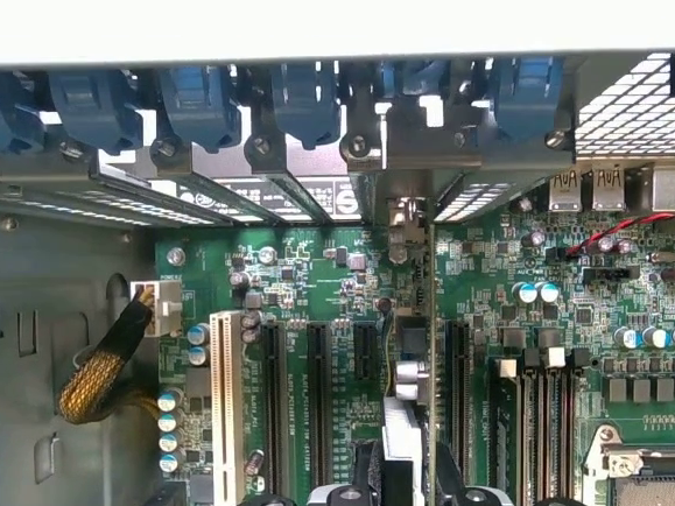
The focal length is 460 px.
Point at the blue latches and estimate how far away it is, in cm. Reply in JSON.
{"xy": [303, 100], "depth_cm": 8.2}
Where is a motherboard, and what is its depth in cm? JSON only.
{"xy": [309, 280], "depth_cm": 20.8}
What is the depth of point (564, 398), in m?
0.20
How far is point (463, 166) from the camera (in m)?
0.10
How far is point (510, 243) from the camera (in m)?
0.20
